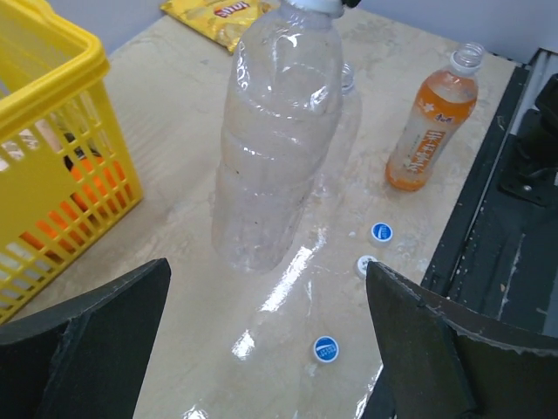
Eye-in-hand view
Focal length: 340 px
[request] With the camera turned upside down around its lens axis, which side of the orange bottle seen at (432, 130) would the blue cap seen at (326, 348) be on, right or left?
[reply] Right
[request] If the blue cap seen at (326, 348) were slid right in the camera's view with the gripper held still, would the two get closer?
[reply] No
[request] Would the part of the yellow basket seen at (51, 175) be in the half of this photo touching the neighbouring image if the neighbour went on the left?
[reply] Yes
